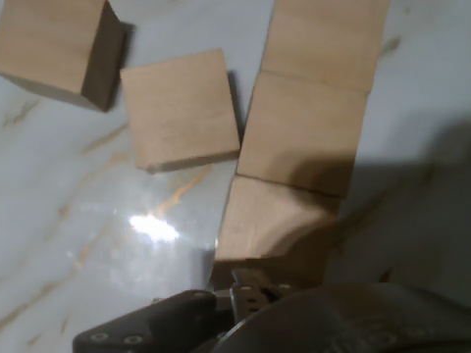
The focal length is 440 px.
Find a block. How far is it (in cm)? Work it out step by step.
Location: (177, 89)
Edges: (129, 121), (232, 102)
Size in the image = sqrt((232 - 129)^2 + (121 - 102)^2) = 105 px
Physical size: about 5.9 cm
Depth = focal length * physical size / size in the image = 440 * 5.9 / 105 = 24.7 cm
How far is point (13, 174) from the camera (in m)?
0.320
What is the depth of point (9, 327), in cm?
31.3
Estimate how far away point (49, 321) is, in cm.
31.0
